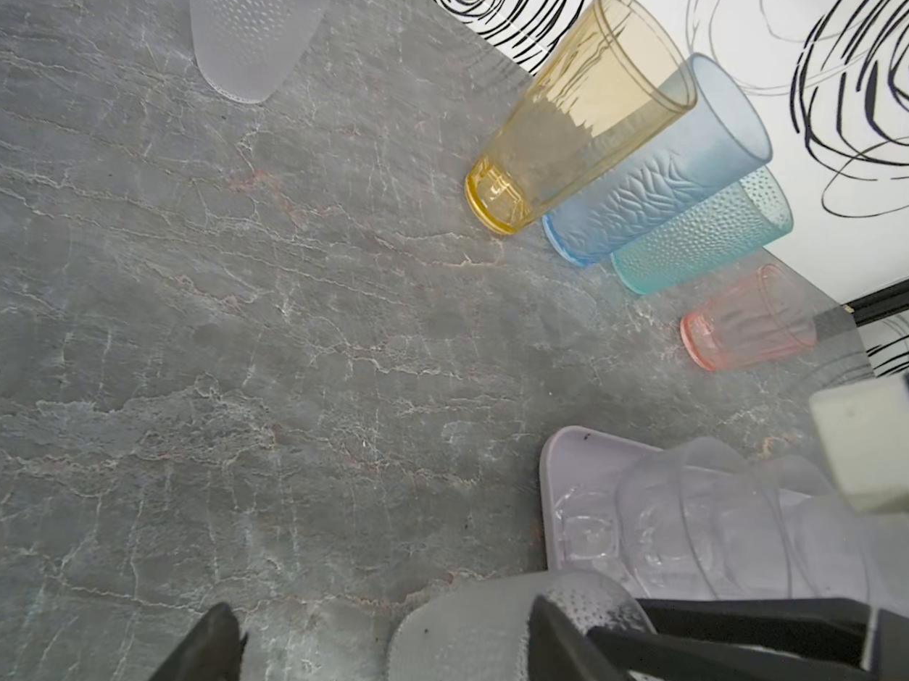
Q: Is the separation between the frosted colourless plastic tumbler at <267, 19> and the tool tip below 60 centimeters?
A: yes
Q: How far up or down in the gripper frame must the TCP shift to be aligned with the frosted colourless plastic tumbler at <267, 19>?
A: 11.5 centimeters up
